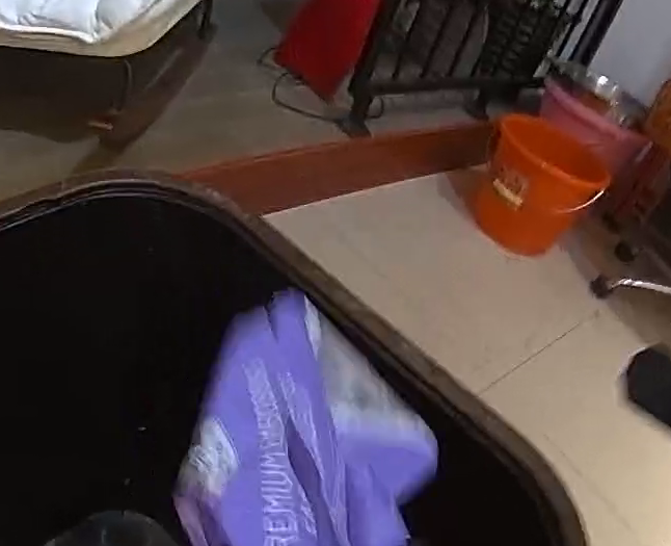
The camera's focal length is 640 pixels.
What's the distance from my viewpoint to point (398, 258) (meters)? ~1.360 meters
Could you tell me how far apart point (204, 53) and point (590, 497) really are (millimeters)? ~1352 millimeters
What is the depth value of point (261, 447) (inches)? ~4.7 inches
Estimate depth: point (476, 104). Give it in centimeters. ~175.1 centimeters
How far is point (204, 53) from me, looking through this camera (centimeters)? ~155.6 centimeters
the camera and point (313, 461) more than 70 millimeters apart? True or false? true
